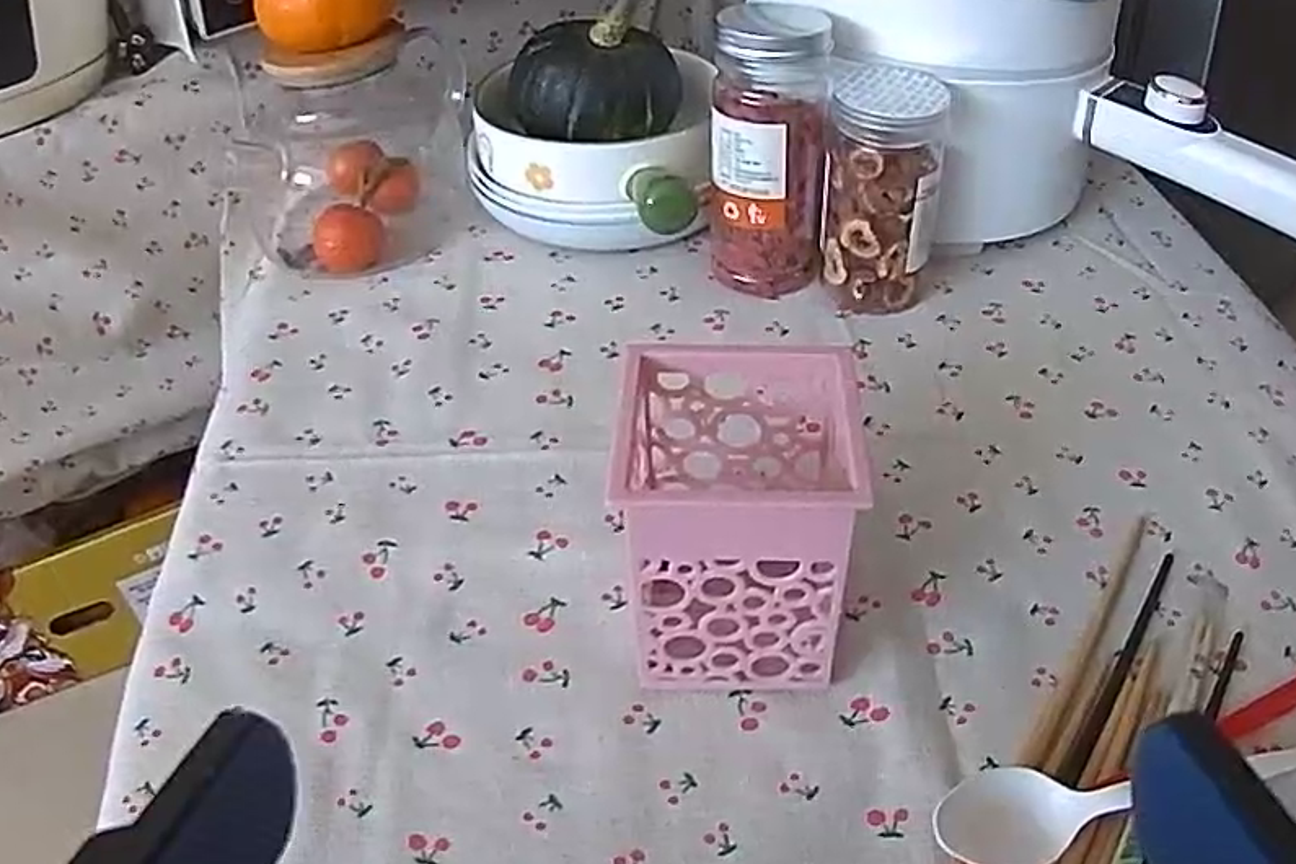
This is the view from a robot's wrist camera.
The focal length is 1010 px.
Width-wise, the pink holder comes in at 2.7 inches.
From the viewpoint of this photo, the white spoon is 11.6 inches away.
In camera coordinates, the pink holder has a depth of 11.3 inches.
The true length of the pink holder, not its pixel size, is 4.7 inches.
